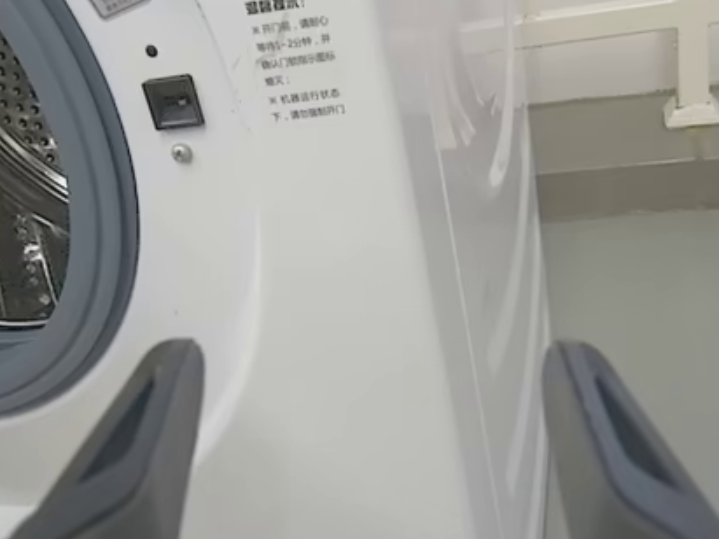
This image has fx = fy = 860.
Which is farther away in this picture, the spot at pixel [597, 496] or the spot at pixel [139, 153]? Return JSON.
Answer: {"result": "spot at pixel [139, 153]"}
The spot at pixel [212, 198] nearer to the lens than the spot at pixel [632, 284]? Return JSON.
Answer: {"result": true}
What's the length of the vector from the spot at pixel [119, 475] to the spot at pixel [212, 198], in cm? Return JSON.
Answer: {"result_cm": 28.2}
